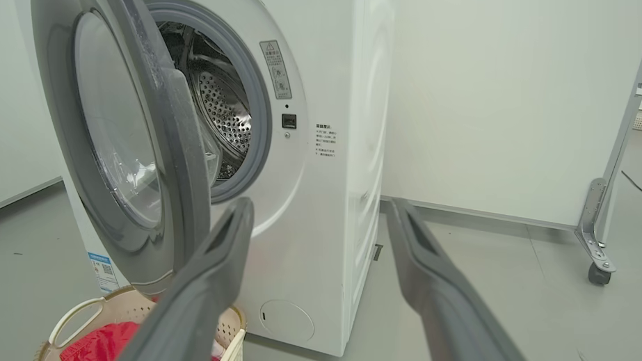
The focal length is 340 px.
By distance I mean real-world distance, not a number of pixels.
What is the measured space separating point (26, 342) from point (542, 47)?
4.291 ft

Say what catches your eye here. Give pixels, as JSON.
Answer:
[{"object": "drum", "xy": [217, 108]}]

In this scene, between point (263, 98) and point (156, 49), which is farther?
point (263, 98)

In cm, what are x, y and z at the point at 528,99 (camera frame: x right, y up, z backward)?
(51.9, 20.2, -88.6)

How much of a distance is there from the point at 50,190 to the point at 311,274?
1.338m

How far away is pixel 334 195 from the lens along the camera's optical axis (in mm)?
486

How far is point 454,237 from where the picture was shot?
1064mm

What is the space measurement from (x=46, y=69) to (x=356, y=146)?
0.509m

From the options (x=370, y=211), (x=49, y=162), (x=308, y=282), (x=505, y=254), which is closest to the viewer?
(x=308, y=282)

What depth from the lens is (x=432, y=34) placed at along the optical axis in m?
0.893

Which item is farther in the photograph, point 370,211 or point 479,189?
point 479,189

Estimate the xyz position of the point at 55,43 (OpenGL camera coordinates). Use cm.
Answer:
(-40.0, 20.8, -50.5)

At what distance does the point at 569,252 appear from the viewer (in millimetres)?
998

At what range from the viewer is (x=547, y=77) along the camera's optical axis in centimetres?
85.3

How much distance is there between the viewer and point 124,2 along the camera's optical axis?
26.9 cm

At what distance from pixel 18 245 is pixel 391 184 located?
1.157 metres

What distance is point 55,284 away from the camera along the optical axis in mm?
809

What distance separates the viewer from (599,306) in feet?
2.606
